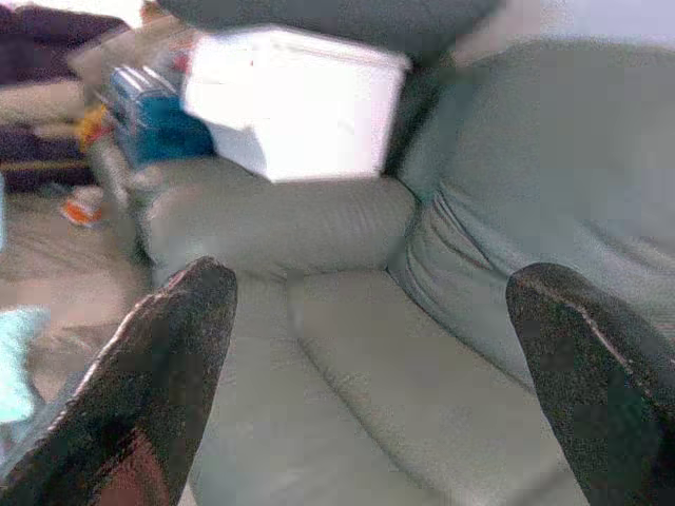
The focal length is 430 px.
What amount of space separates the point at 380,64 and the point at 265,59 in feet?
0.883

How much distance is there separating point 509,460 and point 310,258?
0.466 meters

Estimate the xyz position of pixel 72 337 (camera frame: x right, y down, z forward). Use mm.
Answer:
(-718, 244, 1145)

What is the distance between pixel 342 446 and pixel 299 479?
6.8 centimetres

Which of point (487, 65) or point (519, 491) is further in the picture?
point (487, 65)

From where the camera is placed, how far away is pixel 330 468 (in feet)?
1.569

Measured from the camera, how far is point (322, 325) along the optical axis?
711mm

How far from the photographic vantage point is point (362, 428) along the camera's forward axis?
550 millimetres

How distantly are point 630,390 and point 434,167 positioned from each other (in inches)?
35.18

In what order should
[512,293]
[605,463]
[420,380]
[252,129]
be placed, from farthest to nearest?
[252,129] > [420,380] > [512,293] > [605,463]

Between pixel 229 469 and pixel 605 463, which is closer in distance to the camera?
pixel 605 463

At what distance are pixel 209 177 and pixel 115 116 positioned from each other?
634mm

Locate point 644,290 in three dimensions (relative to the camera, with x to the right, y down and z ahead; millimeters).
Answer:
(421, 60, 591)

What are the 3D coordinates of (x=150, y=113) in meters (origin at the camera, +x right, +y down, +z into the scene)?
(-0.427, -0.302, 0.964)

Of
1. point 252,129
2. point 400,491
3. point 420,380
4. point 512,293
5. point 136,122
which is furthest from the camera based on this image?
point 136,122

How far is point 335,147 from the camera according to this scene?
3.017ft

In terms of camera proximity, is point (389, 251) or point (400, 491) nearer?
point (400, 491)

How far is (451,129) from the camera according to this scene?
0.896m

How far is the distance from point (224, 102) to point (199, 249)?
12.36 inches

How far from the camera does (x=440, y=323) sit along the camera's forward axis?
76.4 centimetres

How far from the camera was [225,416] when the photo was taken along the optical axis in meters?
0.526

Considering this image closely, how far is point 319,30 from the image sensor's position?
2.687ft

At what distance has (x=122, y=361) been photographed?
6.1 cm
